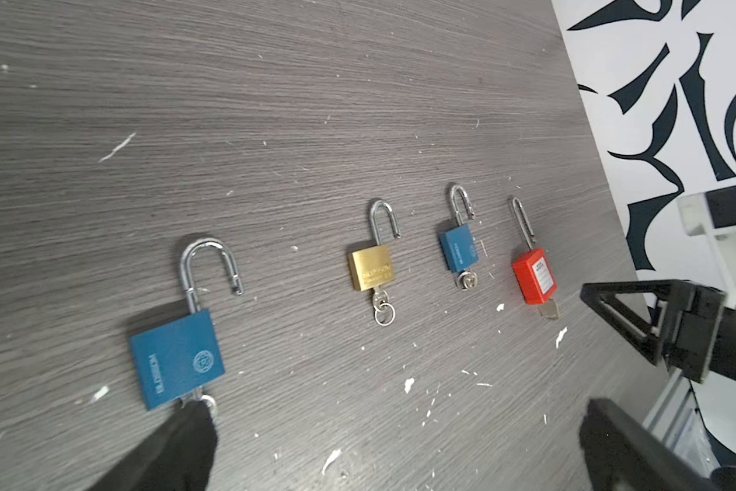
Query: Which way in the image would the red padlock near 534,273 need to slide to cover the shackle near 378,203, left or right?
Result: Left
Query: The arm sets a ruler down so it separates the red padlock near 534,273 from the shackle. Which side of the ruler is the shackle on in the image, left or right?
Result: Left
